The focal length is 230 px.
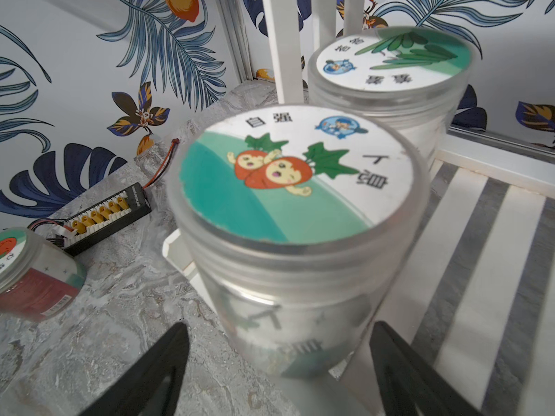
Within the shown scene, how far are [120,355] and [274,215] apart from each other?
11.95 inches

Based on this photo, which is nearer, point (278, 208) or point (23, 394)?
point (278, 208)

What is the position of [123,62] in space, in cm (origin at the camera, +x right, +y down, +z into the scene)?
(-30.4, -26.9, 46.2)

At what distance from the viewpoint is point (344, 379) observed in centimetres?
11.1

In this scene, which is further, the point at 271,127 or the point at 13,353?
the point at 13,353

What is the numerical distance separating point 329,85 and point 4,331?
0.458 metres

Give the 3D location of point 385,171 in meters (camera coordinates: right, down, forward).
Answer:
(0.036, -0.012, 0.077)

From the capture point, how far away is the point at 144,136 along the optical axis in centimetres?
54.8

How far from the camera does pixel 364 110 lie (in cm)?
11.4

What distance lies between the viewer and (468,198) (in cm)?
16.4

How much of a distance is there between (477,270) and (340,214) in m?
0.125

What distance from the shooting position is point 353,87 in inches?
4.47

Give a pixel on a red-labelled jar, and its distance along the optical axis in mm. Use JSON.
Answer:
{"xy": [13, 273], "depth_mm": 264}

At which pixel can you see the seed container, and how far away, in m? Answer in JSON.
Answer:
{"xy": [294, 173], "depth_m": 0.080}

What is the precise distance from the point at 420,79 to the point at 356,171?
0.069m

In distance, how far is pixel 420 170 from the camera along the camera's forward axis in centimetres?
7.7

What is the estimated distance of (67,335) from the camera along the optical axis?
0.287 meters

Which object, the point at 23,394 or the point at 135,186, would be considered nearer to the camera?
the point at 23,394

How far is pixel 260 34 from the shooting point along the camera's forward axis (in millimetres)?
564
